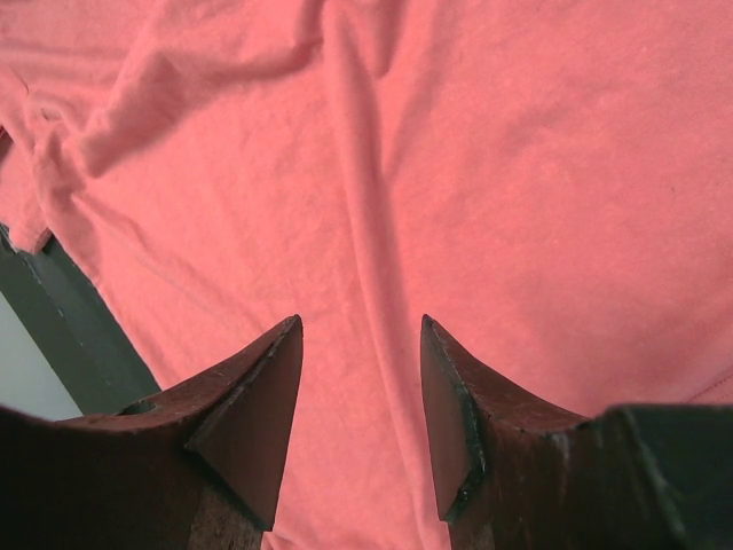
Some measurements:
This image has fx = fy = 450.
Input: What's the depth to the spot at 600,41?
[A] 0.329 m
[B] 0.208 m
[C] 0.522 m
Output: B
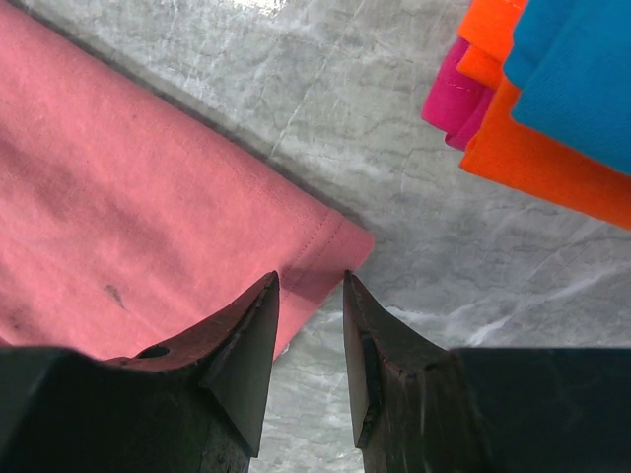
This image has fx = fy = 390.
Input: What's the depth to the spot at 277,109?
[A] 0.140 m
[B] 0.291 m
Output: A
